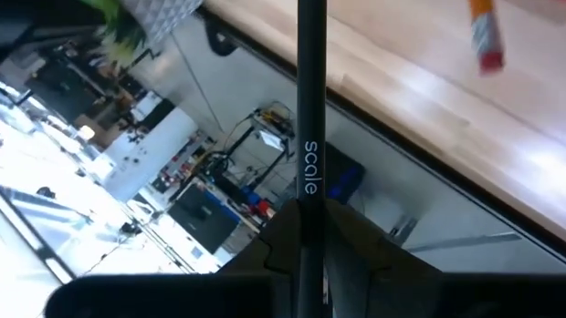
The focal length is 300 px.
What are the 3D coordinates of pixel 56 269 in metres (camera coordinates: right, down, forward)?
(-2.194, 1.068, 2.824)

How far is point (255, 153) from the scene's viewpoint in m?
3.916

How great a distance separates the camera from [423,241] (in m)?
3.136

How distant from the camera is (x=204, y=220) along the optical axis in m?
3.074

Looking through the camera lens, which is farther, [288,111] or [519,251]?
[288,111]

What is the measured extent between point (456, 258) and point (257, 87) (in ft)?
8.602

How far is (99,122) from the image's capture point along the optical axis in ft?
13.956

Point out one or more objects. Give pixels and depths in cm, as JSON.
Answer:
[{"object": "dark pen", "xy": [309, 131], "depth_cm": 9.6}]

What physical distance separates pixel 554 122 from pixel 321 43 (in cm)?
28.3

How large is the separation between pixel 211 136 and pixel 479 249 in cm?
391.0

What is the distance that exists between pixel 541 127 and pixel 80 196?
476.3 centimetres

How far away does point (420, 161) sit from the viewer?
423 mm

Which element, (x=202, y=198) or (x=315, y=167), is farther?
(x=202, y=198)

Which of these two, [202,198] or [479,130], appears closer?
[479,130]

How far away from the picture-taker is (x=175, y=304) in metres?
0.035

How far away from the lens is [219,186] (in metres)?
3.163

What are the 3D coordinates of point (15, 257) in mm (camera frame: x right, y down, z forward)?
(-2436, 896, 2660)

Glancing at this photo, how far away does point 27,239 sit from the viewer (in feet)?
9.245
